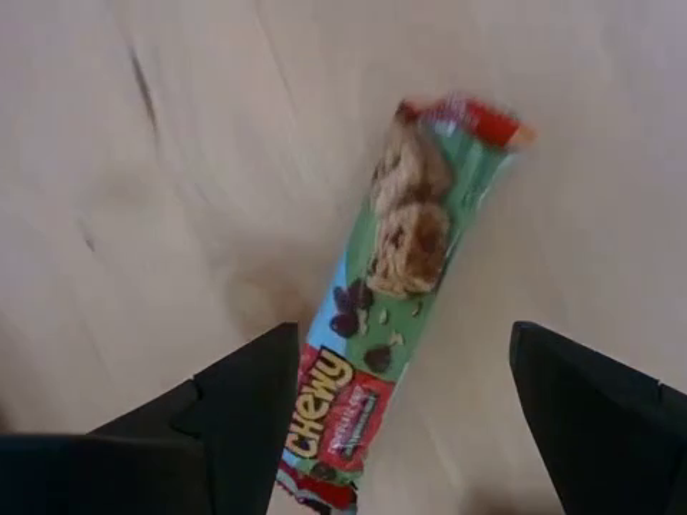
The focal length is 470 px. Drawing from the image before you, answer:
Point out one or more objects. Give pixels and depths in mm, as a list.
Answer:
- green-and-red granola bar (378, 286): 134 mm

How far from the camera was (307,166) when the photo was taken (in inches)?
5.99

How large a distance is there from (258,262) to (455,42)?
0.10m

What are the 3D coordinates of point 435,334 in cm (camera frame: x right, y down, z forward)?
(3.1, 2.5, 15.3)

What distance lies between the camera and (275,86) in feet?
0.49

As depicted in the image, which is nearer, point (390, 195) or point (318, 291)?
point (390, 195)

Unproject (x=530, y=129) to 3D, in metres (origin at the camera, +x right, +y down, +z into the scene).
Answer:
(0.060, -0.041, 0.148)

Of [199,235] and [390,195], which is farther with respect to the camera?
[199,235]

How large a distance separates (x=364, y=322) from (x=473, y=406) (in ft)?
0.17

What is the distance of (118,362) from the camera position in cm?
15.8

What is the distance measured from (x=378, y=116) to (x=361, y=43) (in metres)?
0.02

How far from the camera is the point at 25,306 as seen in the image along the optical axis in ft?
0.52

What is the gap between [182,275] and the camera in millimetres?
156

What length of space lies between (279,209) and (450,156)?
0.06m

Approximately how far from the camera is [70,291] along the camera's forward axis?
0.518ft

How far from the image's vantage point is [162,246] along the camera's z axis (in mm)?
156

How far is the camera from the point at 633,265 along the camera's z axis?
0.15 metres
